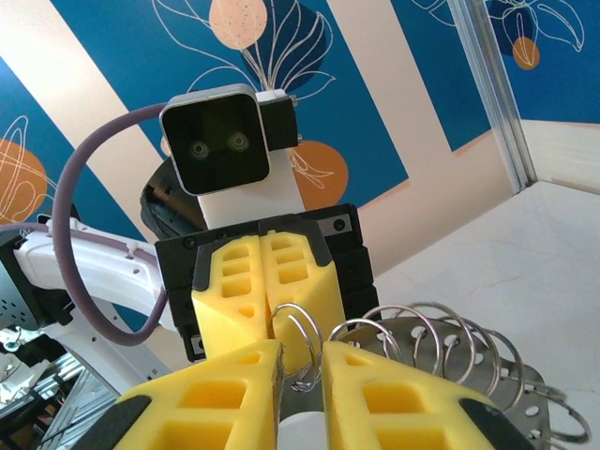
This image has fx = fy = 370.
Query: Determine the distance from the spot at (381, 137) to the spot at (333, 389). (Unit: mm)
Result: Estimated: 737 mm.
Query: How far from the spot at (470, 225) is the spot at (493, 195)? (Unit: mm)
Result: Around 135 mm, point to point.
Query: Can you tell how far the spot at (345, 183) is from the camera? (Unit: mm)
Result: 771 mm from the camera.
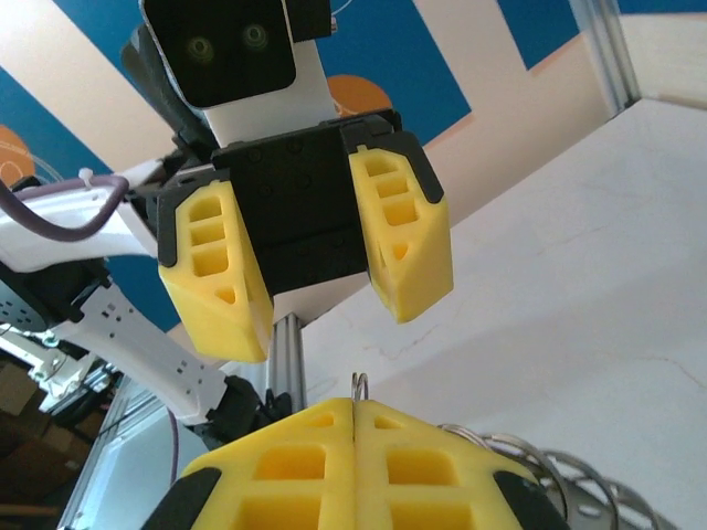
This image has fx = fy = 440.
Query: Determine the distance from the spot at (681, 277) to the spot at (637, 324). (Unit: mm)
Result: Estimated: 69 mm.
Query: How far from the spot at (113, 260) is the spot at (263, 27)? (Unit: mm)
Result: Around 758 mm, point to point.
Query: Can you tell how far the spot at (306, 102) is from the camera? (Unit: mm)
Result: 170 mm from the camera.
